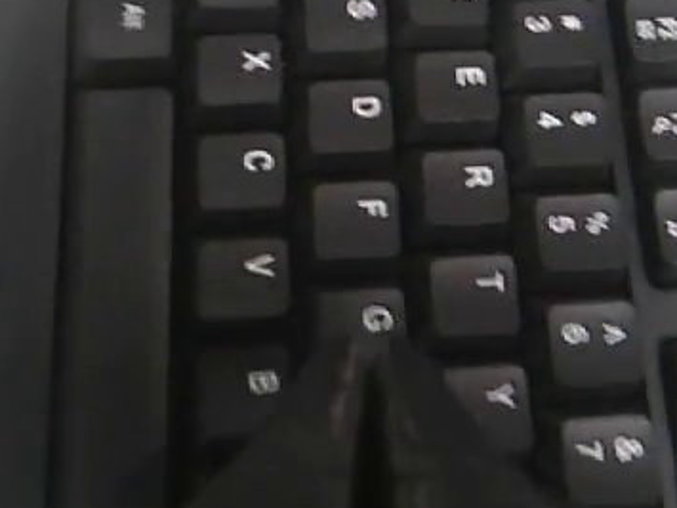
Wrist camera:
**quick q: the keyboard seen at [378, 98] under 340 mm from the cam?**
Yep

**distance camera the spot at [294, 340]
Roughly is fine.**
Looks like 15 cm.

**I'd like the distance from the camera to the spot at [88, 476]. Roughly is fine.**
15 cm.

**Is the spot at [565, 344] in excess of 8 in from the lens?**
Nope

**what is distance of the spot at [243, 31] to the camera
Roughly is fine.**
Its depth is about 17 cm.

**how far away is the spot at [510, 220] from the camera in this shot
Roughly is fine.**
About 16 cm.

